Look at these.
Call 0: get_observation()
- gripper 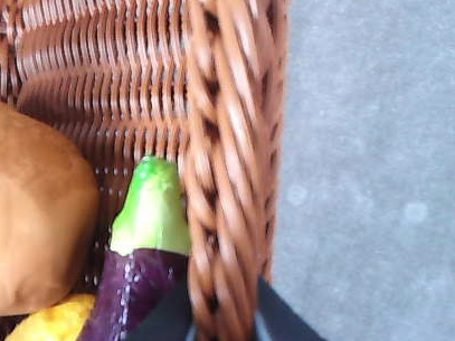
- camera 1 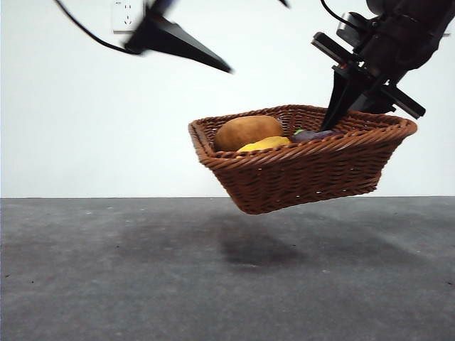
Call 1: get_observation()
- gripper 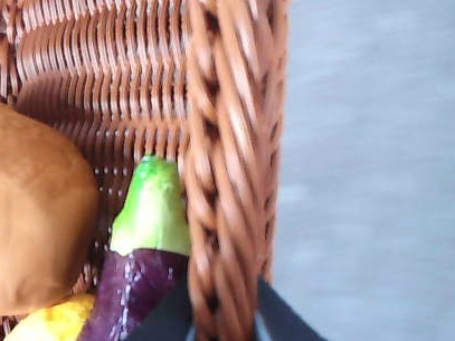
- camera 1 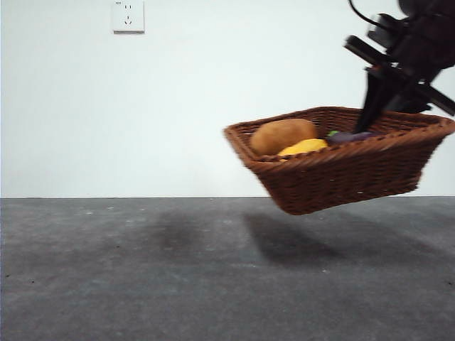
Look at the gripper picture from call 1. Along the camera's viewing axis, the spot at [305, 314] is 26 cm out.
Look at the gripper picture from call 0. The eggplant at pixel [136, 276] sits 14 cm from the camera.
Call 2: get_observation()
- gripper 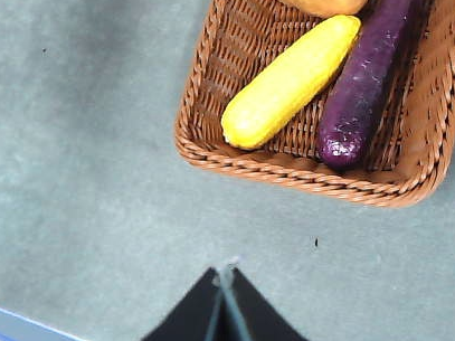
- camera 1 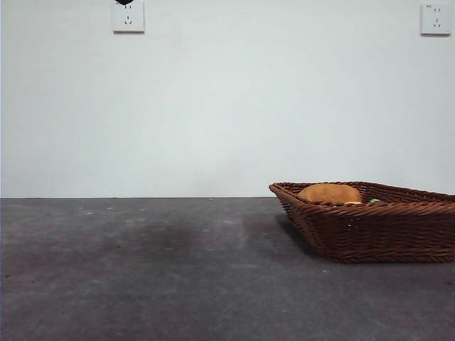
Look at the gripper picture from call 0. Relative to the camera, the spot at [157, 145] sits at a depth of 19 cm.
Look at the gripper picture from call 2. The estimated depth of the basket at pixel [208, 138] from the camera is 39 cm.
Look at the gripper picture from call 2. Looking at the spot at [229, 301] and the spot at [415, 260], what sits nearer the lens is the spot at [229, 301].
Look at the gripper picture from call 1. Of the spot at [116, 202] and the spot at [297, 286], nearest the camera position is the spot at [116, 202].
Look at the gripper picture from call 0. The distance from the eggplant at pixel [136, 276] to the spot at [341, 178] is 16 cm.
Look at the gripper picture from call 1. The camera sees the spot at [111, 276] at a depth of 15 cm.
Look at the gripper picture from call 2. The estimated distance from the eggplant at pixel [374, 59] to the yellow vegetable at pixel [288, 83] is 6 cm.
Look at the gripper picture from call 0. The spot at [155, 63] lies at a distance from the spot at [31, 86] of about 8 cm.
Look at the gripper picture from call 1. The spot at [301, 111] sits 28 cm from the camera.
